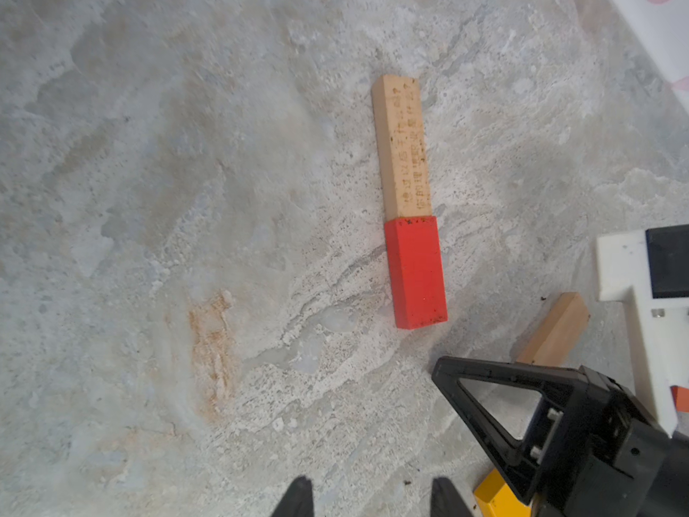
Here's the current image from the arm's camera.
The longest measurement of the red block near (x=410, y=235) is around 6 centimetres.
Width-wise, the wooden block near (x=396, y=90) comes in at 3 centimetres.
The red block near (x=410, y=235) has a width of 3 centimetres.
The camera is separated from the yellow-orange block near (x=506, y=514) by 23 centimetres.
